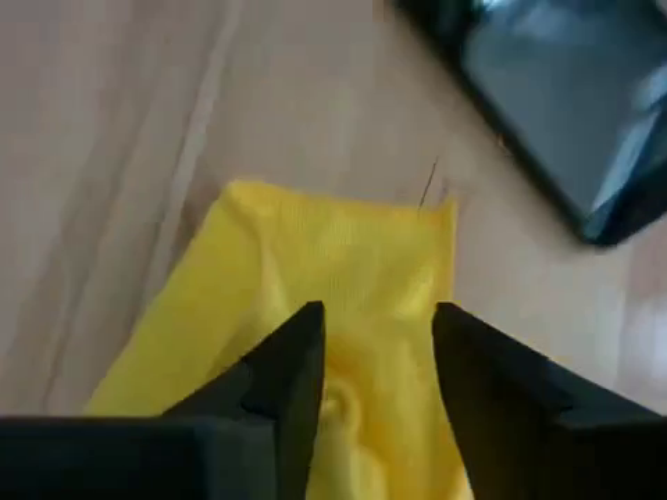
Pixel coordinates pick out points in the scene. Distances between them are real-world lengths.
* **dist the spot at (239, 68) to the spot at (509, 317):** 14.2 centimeters.
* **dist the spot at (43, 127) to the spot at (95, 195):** 2.9 centimeters.
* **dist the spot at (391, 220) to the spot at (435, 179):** 2.9 centimeters.
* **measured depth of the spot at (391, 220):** 16.6 centimeters.
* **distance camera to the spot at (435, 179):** 17.9 centimeters.
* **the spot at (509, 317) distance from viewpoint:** 17.9 centimeters.
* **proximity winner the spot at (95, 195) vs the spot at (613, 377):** The spot at (95, 195).
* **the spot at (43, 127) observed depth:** 15.8 centimeters.
